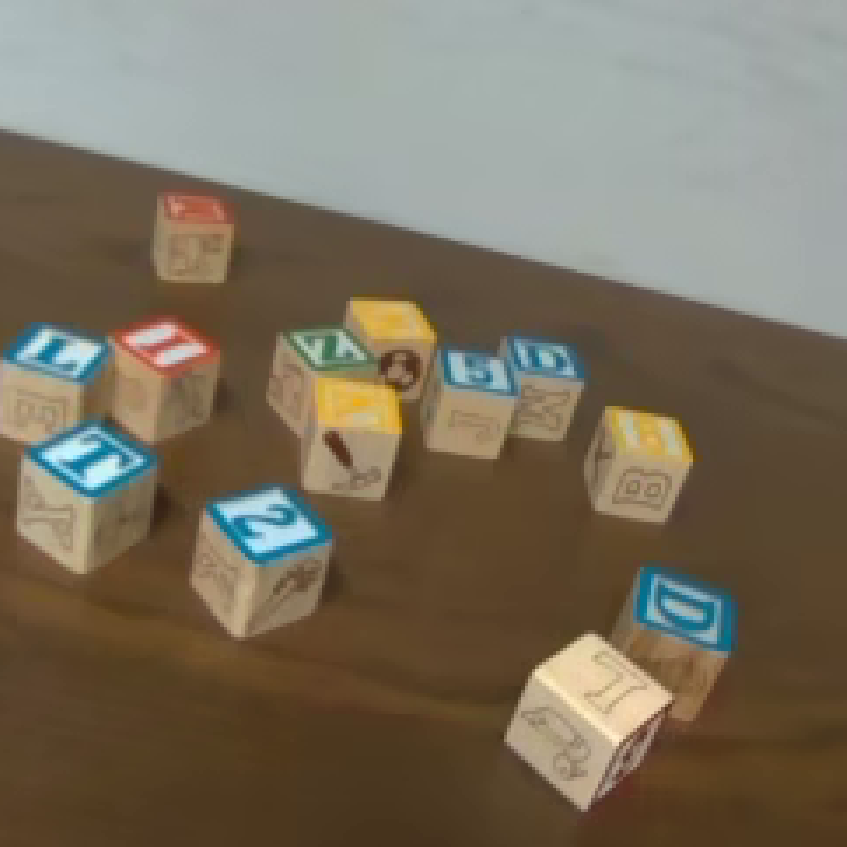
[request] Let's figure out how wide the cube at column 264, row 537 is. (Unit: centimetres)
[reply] 4.0 cm
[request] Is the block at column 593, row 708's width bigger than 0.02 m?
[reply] Yes
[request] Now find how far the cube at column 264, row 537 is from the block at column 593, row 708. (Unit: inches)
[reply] 4.1 in
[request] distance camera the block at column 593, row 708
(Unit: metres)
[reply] 0.306 m
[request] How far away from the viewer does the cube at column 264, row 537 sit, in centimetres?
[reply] 33.3 cm
